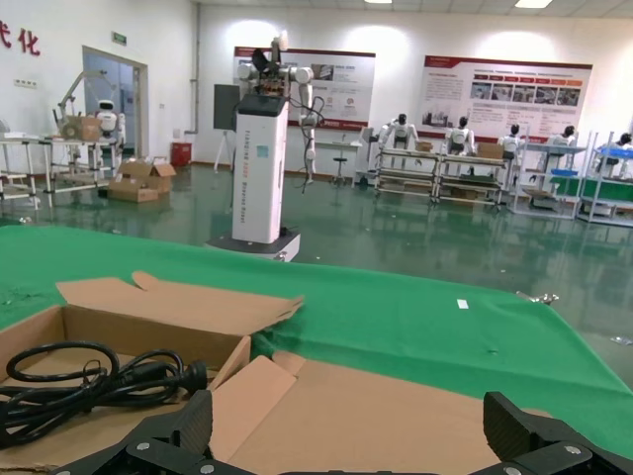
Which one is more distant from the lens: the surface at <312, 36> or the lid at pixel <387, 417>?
the surface at <312, 36>
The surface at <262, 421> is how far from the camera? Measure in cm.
I'd estimate 36.5 cm.
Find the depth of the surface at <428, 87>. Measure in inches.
Roughly 238.9 in from the viewpoint.
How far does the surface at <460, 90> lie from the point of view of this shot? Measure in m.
The camera is 5.975 m from the surface at <460, 90>.
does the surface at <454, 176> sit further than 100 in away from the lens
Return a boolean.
true
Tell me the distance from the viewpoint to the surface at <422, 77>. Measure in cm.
Estimated at 605.9 cm.
